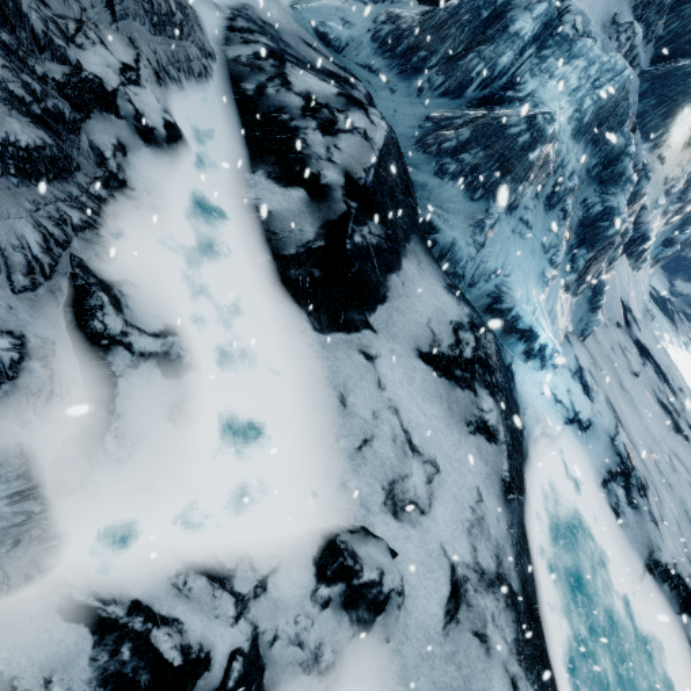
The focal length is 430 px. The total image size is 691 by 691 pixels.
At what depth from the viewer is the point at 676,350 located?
1299 inches

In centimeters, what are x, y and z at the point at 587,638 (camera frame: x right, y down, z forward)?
(426, 513, 762)

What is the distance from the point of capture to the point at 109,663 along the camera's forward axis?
10.4 ft

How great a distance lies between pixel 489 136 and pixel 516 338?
4.99m

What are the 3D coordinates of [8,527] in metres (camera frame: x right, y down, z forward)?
(-2.33, 1.25, 3.20)

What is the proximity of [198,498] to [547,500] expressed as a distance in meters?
7.19

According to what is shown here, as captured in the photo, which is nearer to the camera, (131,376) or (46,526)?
(46,526)

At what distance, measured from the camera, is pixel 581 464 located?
10325 millimetres

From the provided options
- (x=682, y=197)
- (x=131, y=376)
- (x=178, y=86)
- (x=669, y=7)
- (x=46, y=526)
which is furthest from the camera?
(x=682, y=197)

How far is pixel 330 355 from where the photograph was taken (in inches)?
240

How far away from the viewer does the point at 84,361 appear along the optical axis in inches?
161

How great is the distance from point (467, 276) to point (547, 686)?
7.26m

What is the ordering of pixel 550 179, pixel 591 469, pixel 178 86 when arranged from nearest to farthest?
pixel 178 86 < pixel 591 469 < pixel 550 179

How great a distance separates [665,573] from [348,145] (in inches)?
474

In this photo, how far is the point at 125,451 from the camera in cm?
400

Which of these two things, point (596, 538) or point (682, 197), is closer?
point (596, 538)

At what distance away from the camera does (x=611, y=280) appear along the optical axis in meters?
19.3

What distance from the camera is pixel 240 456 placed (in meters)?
4.89

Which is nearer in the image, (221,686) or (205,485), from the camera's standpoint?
(221,686)

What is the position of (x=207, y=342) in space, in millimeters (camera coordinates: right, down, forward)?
(-1622, -43, 5230)

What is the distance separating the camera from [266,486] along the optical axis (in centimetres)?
489

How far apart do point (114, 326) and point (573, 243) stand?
12.8 m

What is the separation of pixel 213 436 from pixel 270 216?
3.38 m
